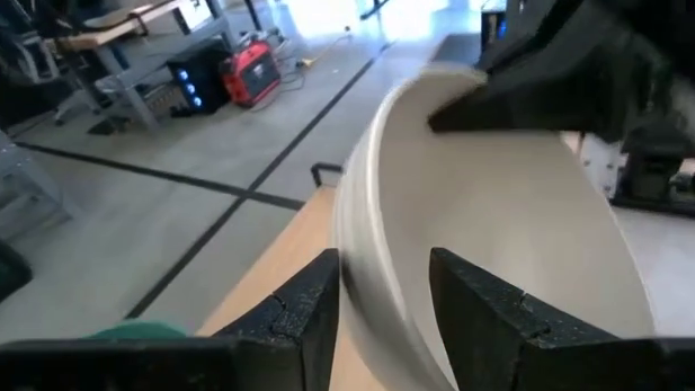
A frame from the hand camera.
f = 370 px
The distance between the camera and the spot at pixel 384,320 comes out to 9.4 centimeters.
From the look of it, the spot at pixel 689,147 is 44.0 centimeters from the camera.
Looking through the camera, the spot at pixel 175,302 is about 163.1 centimeters away.
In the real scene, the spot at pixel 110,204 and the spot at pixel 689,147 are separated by 274.4 centimeters, point to point.
